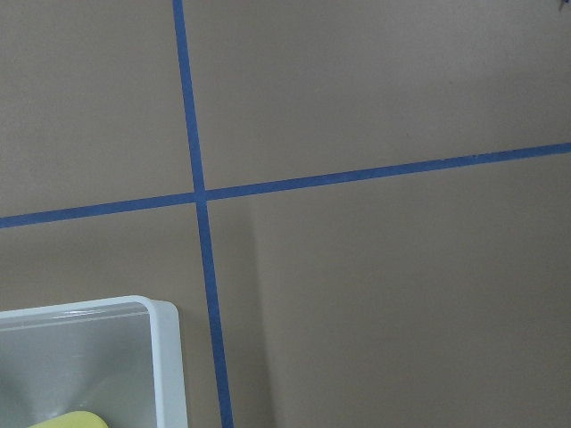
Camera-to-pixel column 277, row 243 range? 15 inches
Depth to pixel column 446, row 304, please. 15 inches
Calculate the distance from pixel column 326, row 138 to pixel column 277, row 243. 4 inches
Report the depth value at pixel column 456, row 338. 15 inches
